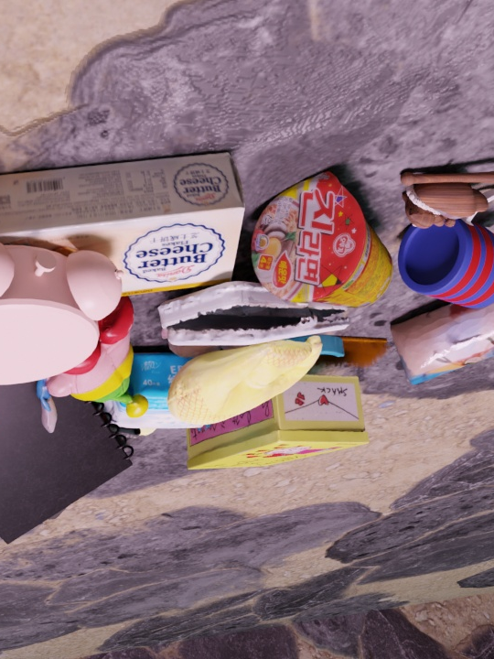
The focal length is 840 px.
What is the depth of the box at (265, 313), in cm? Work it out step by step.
Edges: (161, 335), (346, 307)
Actual size ≈ 17.0 cm
Size in the image = √((346 - 161)² + (335 - 307)²) = 187 px
Depth = focal length · actual size / size in the image = 840 · 17.0 / 187 = 76.4 cm
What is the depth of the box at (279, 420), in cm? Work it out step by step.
Edges: (186, 442), (362, 404)
Actual size ≈ 21.1 cm
Size in the image = √((362 - 186)² + (442 - 404)²) = 180 px
Depth = focal length · actual size / size in the image = 840 · 21.1 / 180 = 98.5 cm
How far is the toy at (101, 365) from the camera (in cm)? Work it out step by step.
Edges: (121, 298), (142, 415)
Actual size ≈ 11.1 cm
Size in the image = √((142 - 121)² + (415 - 298)²) = 119 px
Depth = focal length · actual size / size in the image = 840 · 11.1 / 119 = 78.4 cm
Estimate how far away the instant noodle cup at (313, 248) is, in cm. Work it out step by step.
Edges: (251, 257), (391, 258)
Actual size ≈ 11.9 cm
Size in the image = √((391 - 251)² + (258 - 257)²) = 140 px
Depth = focal length · actual size / size in the image = 840 · 11.9 / 140 = 71.4 cm
